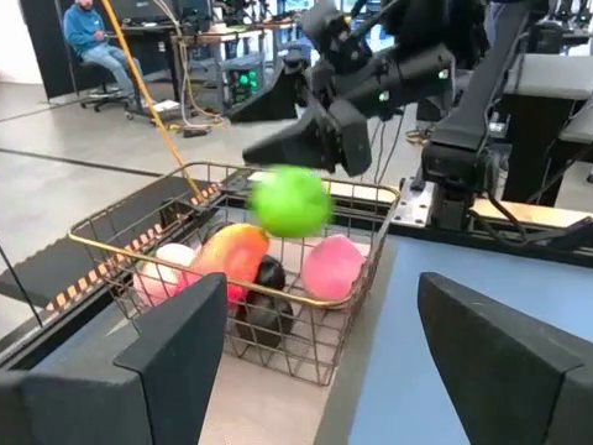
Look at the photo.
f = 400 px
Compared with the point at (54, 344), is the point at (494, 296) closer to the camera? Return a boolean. false
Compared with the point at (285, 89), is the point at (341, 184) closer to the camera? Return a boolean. false
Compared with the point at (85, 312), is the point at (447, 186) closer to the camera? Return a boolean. false
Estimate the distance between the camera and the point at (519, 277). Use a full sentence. The camera is separated from the point at (519, 277) by 20 inches.
